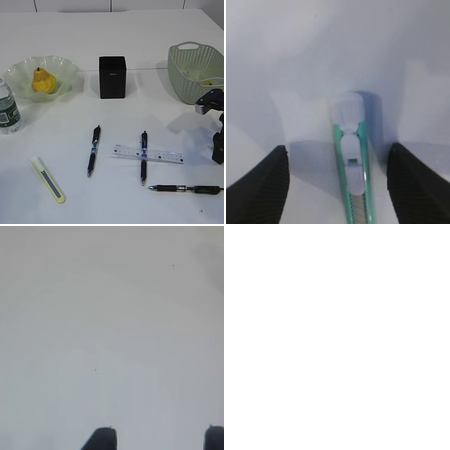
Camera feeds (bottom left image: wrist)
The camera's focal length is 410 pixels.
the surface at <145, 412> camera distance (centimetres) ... 37
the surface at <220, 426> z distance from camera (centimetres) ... 35
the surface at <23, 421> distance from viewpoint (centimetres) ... 39
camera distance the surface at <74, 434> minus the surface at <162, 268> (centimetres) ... -10
